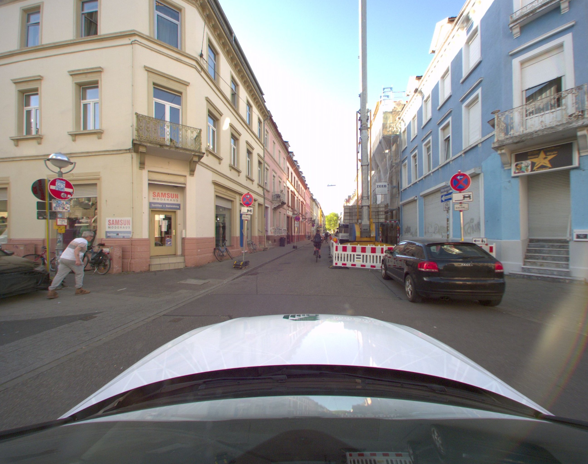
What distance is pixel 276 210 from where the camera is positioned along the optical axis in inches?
931

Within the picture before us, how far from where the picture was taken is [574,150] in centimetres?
643

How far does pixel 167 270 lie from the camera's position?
869cm

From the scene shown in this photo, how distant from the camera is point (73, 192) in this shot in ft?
20.8

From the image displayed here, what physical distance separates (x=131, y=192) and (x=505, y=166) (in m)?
13.6

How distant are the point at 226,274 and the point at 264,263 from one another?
10.9 ft

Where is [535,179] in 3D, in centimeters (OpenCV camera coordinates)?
(861, -183, 797)

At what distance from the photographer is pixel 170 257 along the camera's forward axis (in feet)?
30.0

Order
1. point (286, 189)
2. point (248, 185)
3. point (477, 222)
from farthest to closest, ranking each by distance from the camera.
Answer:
point (286, 189)
point (248, 185)
point (477, 222)

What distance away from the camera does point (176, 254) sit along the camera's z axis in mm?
9990

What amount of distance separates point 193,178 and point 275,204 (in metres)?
12.8

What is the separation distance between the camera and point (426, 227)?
1400 cm

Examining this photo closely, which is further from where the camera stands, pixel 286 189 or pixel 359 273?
pixel 286 189

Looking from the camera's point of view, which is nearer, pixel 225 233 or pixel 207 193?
pixel 207 193

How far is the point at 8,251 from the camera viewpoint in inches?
227

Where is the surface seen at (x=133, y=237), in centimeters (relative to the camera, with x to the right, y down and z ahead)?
(-632, 26, 842)

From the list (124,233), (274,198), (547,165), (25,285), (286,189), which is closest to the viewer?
(25,285)

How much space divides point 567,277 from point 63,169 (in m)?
18.1

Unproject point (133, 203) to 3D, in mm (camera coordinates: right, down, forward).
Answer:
(-6300, -1038, 8428)

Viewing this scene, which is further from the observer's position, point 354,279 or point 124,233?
point 124,233

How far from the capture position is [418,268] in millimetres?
4783

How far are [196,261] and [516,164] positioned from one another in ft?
41.0

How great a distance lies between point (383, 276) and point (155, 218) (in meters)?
9.72
